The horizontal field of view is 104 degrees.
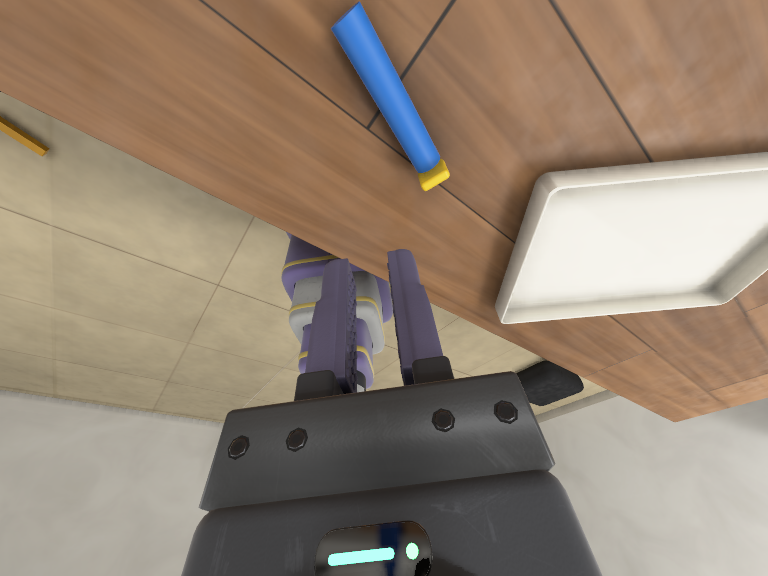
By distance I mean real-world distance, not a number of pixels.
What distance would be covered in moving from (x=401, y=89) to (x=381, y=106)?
0.017 m

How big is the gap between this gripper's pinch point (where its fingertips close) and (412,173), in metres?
0.168

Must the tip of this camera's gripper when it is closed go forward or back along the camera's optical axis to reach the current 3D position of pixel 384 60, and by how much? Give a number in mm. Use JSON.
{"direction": "forward", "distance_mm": 60}

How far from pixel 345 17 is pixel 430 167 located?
0.355 ft

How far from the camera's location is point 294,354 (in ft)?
6.366

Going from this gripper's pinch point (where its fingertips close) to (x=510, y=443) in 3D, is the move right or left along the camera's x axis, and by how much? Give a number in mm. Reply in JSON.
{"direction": "right", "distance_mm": 30}

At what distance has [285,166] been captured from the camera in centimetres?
25.5

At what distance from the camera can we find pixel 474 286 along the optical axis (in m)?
0.384

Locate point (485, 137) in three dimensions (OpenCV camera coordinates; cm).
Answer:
(8.4, -12.4, 24.7)

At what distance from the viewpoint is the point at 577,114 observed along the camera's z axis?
0.782 feet

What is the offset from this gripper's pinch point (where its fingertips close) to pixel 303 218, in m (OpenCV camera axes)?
(-0.073, -0.060, 0.164)

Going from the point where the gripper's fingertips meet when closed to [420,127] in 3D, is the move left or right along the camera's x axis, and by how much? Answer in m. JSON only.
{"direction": "right", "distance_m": 0.033}

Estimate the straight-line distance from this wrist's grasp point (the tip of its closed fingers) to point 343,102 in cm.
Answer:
16.1

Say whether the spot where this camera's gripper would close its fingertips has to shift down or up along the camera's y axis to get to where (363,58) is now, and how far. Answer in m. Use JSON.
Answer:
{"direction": "up", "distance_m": 0.134}

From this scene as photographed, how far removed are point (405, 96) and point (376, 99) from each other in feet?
0.066

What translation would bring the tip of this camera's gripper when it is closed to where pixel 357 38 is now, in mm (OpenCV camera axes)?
(-10, -141, 49)

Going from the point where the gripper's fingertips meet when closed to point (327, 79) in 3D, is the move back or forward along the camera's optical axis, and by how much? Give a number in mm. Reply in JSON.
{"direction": "forward", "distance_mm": 81}

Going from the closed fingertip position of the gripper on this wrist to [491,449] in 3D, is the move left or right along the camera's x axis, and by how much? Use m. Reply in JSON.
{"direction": "right", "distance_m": 0.026}

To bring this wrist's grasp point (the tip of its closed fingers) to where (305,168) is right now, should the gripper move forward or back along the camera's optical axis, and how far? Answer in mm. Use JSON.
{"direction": "forward", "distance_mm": 127}

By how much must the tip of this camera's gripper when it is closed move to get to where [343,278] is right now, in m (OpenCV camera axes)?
(-0.010, 0.005, -0.015)
